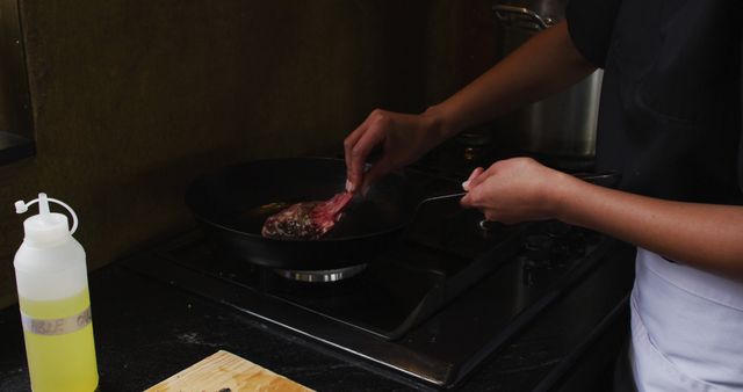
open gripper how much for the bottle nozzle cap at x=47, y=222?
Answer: It's about 5.5 cm across.
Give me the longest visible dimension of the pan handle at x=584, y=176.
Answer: About 20.7 cm, I think.
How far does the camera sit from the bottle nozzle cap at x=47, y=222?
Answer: 108.2 cm, roughly.
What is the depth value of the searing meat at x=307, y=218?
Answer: Roughly 138.7 cm.
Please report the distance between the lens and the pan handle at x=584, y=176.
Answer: Maybe 126.6 cm.
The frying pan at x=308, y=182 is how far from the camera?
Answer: 151.9 cm.
